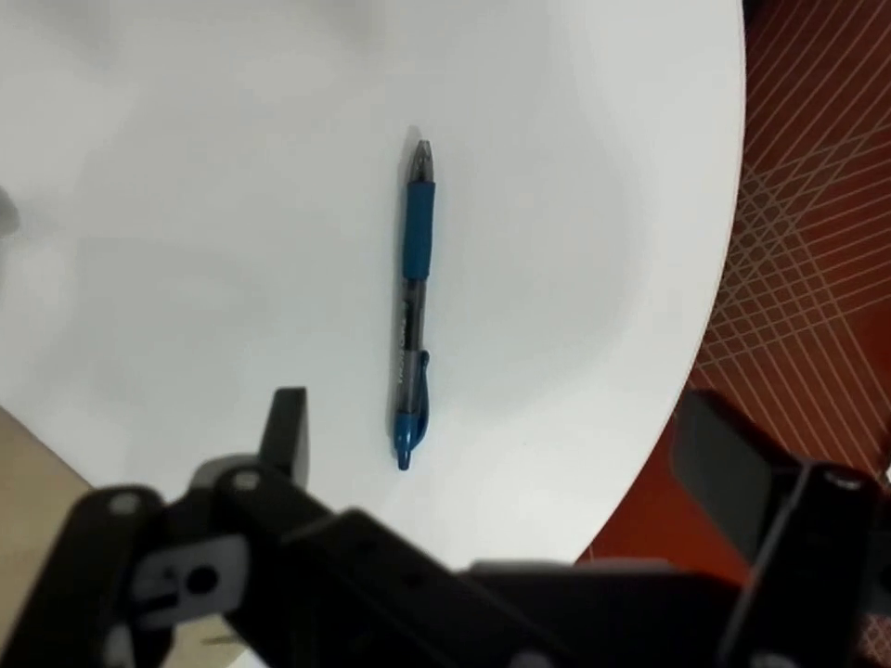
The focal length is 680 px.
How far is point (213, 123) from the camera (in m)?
0.263
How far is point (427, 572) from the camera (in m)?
0.086
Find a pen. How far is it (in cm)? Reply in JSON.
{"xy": [411, 423], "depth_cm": 30.2}
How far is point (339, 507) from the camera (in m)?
0.320
